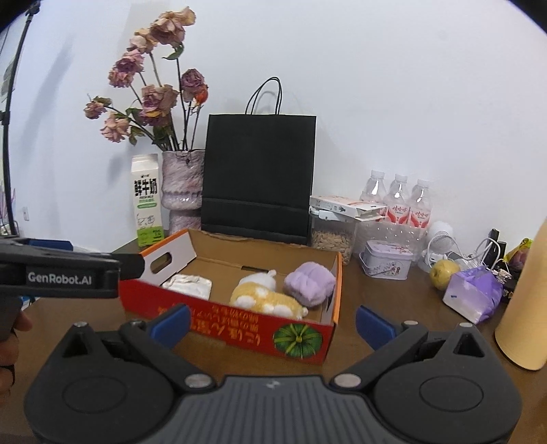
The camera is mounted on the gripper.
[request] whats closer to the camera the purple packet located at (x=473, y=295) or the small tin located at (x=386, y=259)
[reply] The purple packet.
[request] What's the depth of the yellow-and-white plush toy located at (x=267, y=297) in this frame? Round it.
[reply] 13 inches.
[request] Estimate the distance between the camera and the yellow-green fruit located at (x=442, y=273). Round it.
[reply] 18 inches.
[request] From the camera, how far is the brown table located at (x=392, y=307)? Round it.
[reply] 17 inches.
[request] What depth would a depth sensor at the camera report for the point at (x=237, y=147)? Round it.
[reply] 21 inches.
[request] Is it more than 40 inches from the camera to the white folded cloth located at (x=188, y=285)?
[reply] Nope.
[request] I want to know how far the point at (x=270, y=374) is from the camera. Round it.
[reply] 11 inches.
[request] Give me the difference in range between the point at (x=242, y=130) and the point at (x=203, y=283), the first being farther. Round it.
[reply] 3 inches.
